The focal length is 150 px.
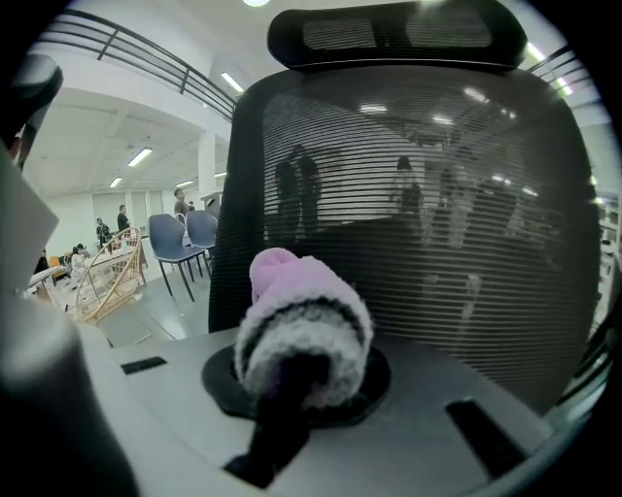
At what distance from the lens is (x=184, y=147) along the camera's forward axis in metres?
2.482

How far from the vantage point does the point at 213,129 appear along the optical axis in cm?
200.2

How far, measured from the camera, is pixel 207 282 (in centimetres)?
149.6

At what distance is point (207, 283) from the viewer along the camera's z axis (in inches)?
58.46

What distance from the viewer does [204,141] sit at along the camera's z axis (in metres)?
1.993

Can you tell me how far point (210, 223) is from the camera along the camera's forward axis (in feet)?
5.528

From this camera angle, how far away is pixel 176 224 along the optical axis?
1266 millimetres

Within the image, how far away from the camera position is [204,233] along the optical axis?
1595 mm

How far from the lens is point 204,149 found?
204.8 centimetres
